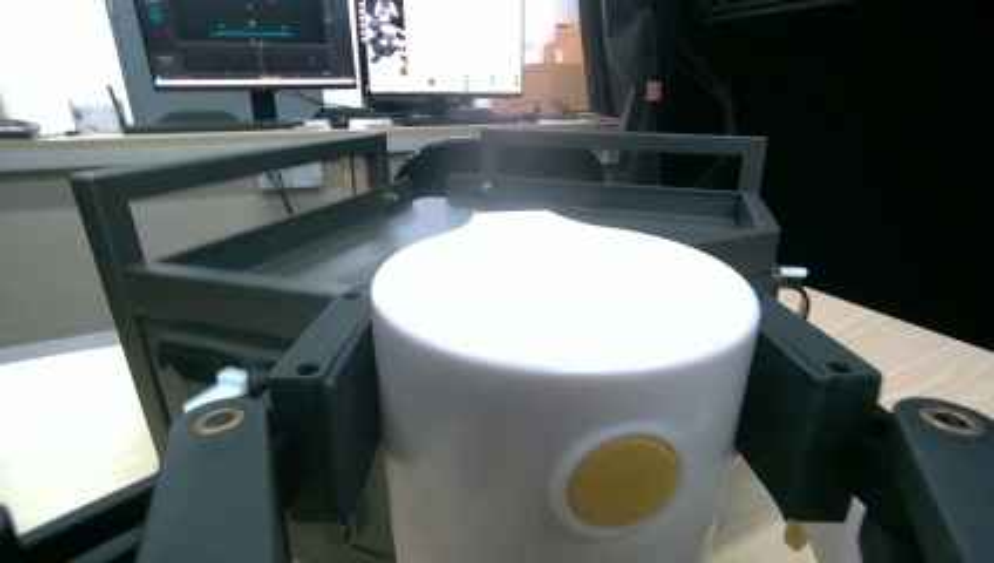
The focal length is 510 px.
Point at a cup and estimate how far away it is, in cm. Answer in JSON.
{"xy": [563, 329], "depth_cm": 6.5}
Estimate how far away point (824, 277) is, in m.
1.353
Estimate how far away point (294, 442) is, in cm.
7.1
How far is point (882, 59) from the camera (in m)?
1.123
